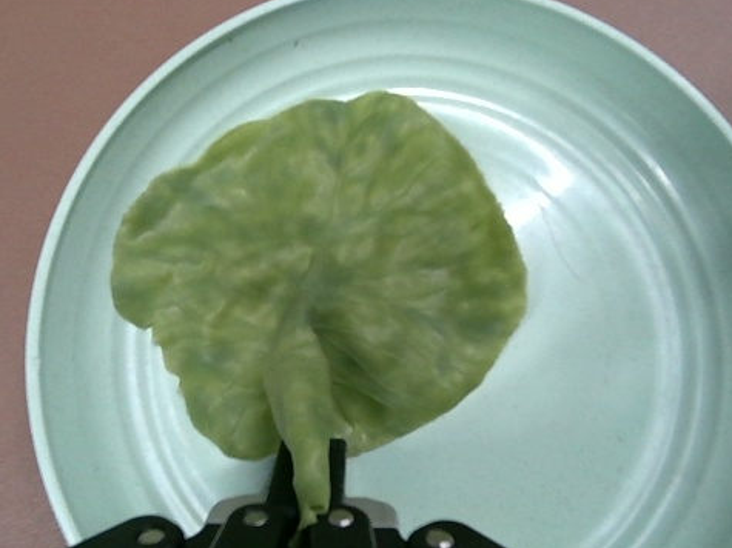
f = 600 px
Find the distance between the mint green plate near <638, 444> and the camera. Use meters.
0.157 m
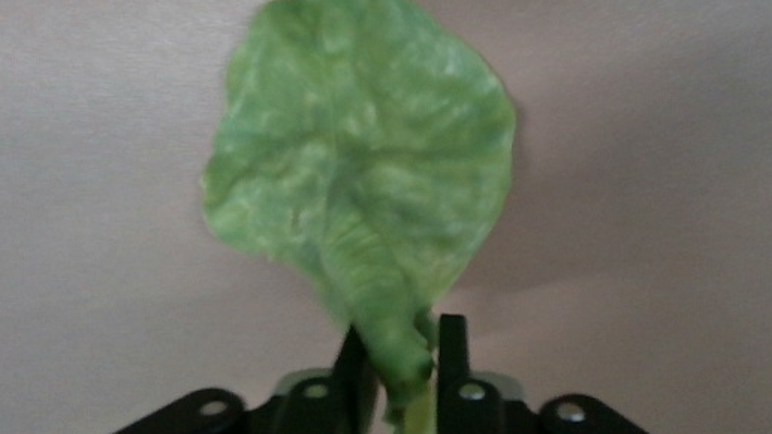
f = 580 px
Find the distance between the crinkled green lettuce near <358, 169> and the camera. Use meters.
0.161 m
